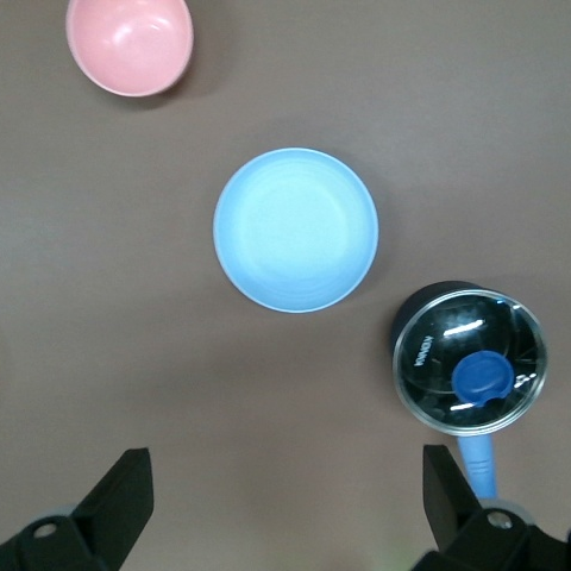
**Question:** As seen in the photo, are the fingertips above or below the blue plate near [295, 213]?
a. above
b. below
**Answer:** b

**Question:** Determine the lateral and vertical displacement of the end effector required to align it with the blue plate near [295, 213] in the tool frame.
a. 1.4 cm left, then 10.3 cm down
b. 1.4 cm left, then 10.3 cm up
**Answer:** b

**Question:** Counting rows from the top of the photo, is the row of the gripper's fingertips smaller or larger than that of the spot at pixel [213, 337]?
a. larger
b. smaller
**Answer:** a

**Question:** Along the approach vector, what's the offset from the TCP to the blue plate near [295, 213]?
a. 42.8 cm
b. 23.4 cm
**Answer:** a

